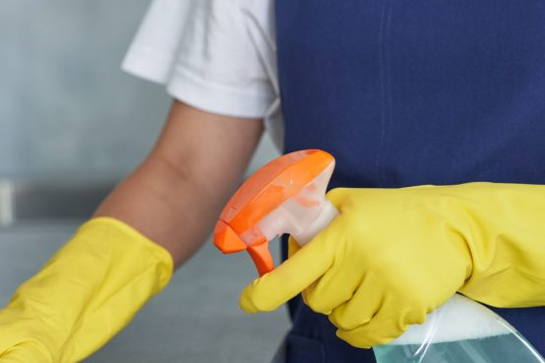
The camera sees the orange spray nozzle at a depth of 0.945m.
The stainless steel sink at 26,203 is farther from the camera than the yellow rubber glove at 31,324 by 1.056m.
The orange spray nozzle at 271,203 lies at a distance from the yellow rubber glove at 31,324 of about 0.205m.
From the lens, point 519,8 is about 1.102m away.
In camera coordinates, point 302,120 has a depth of 1.186m.
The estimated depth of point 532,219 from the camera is 1.003m.
